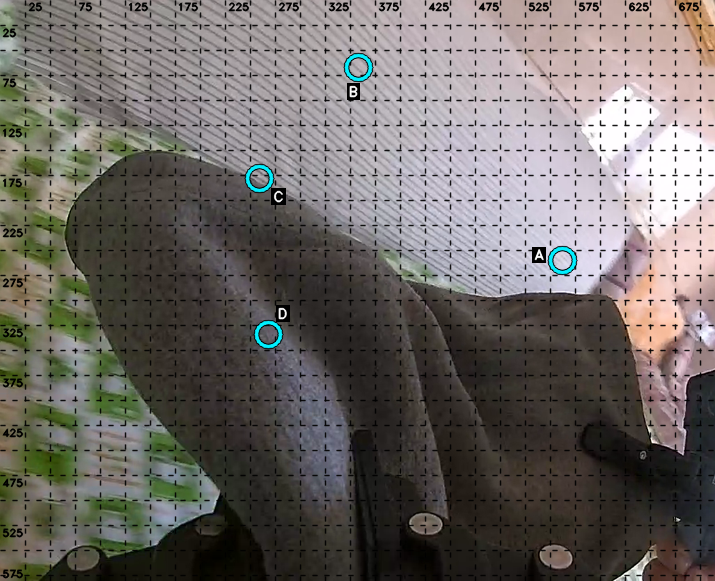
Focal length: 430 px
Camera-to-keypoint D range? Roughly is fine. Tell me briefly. 109 millimetres, roughly.
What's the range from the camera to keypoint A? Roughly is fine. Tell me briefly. 808 millimetres from the camera.
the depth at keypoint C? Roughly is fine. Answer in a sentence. It's roughly 528 millimetres from the lens.
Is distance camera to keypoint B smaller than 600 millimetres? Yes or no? Yes
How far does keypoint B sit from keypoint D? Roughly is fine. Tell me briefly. 444 millimetres
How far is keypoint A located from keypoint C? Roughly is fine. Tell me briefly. About 613 millimetres apart.
